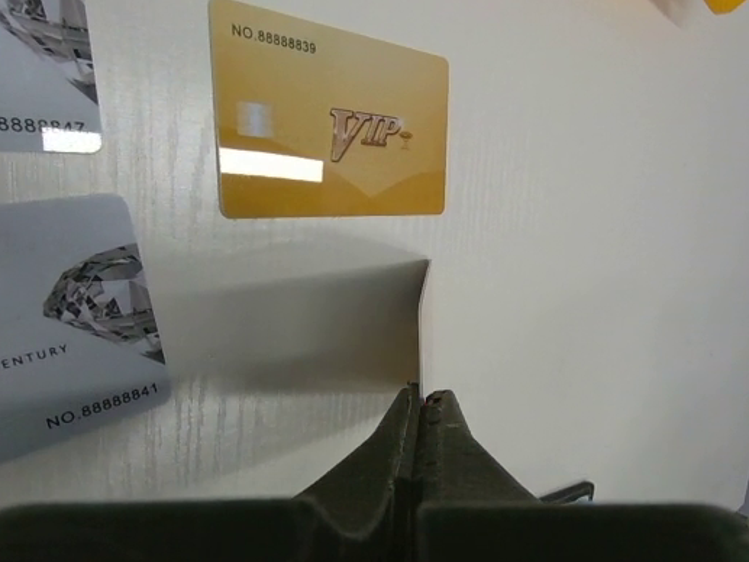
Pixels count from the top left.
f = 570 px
Question: Ignore everything else; how wide is the gold card @ x=332, y=115? Round it. Spell it out.
Answer: five centimetres

Question: Need depth of the thin card @ x=74, y=339 from the camera. Round it. Spell it out.
Answer: thirteen centimetres

Question: Can you measure the gold card @ x=332, y=115 to the thin card @ x=74, y=339? Round it. Spell it out.
Answer: nine centimetres

Question: distance camera the gold card @ x=332, y=115
Round it. Spell it out.
Answer: seventeen centimetres

